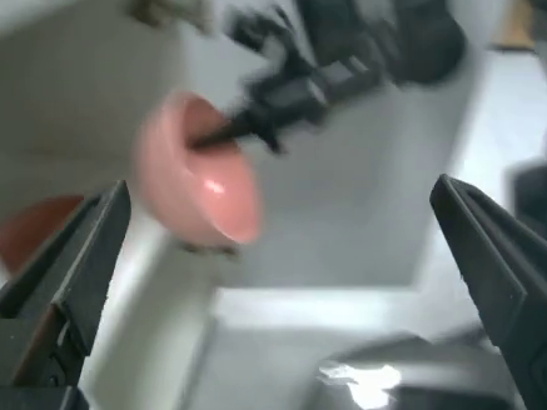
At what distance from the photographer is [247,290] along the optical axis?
92.4cm

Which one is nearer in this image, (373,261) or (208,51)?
(208,51)

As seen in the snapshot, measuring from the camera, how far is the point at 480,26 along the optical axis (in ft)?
1.591

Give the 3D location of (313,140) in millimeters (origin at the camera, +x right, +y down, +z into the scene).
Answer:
(57, -92, 589)

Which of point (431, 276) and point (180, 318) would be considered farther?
point (431, 276)

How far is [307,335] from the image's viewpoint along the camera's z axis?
33.25 inches

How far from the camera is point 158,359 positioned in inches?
26.02

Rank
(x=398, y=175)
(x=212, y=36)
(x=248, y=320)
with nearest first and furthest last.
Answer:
(x=212, y=36) → (x=398, y=175) → (x=248, y=320)

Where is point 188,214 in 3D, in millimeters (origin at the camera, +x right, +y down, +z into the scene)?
(-65, 7, 312)

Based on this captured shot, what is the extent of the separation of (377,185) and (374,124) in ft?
0.360

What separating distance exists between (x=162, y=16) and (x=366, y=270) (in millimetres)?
552

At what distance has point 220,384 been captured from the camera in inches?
29.80

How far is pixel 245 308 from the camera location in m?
0.890

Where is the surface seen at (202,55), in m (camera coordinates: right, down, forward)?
(-0.089, -0.186, 0.508)

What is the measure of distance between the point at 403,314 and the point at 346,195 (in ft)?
1.254

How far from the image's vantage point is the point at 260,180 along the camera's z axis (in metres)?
0.639

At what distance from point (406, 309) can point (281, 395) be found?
0.340 metres

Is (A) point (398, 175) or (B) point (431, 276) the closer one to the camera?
(A) point (398, 175)

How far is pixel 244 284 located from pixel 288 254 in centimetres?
12.3

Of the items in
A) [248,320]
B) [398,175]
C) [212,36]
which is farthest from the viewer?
[248,320]

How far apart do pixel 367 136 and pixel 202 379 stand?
0.535m

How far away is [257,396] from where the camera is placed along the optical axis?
29.27 inches

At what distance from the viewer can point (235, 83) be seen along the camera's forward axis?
1.741ft
